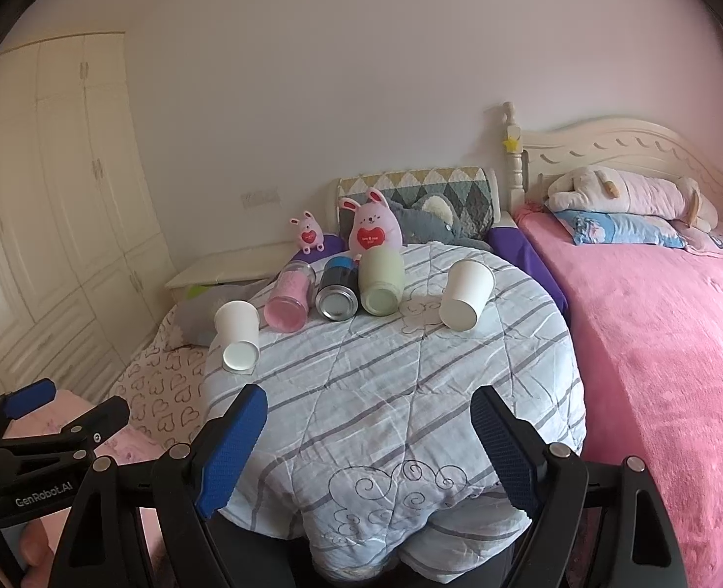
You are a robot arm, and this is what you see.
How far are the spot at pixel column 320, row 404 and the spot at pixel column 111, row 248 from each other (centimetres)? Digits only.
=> 199.0
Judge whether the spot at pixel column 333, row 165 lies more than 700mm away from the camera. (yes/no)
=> Yes
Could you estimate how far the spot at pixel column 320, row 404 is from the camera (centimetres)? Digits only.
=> 32.2
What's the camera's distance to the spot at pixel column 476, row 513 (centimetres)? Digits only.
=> 25.1
